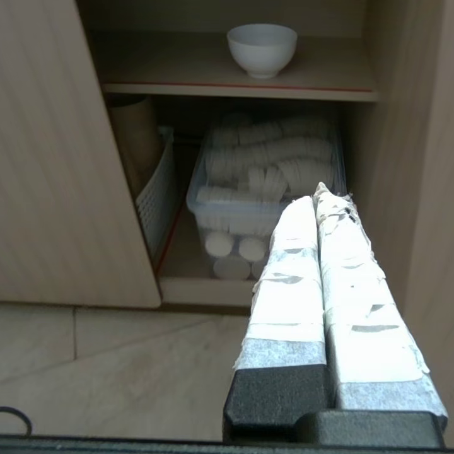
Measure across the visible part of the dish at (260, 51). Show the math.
Real size ≈ 10.4 cm
Opposite edges: (229, 51), (295, 51)
Size in pixels = 295 − 229 = 66 px
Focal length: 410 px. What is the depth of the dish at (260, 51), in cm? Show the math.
Distance from the camera = focal length × real size ÷ size in pixels = 410 × 10.4 ÷ 66 = 64.6 cm
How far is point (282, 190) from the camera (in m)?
0.82
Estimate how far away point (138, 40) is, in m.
0.81
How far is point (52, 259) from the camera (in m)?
0.78
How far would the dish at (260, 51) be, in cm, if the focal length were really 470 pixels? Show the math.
Distance from the camera = focal length × real size ÷ size in pixels = 470 × 10.4 ÷ 66 = 74.1 cm
